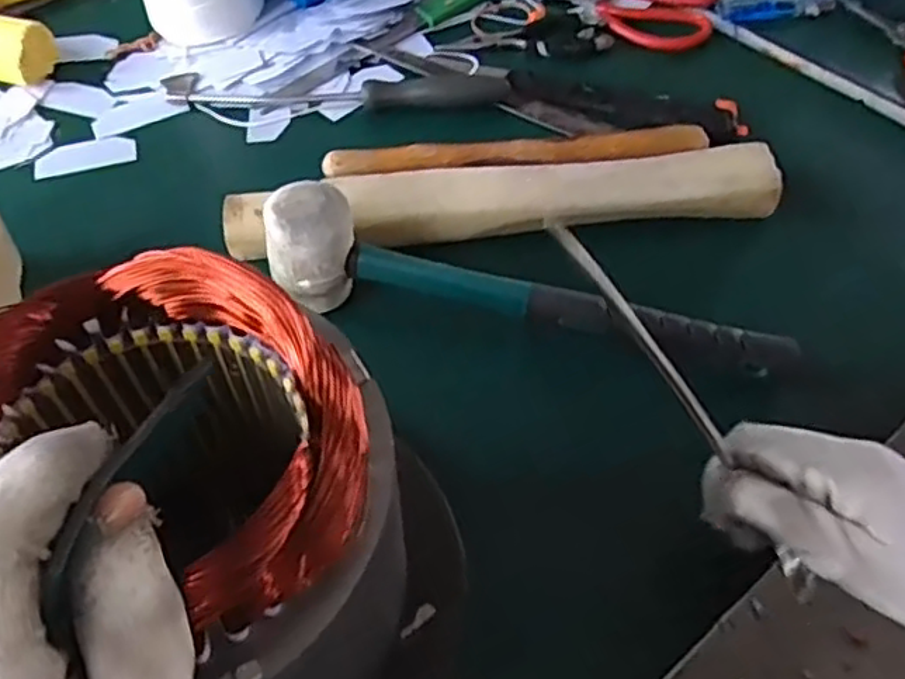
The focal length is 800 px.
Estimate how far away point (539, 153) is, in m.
0.517
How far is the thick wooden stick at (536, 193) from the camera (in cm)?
49.0
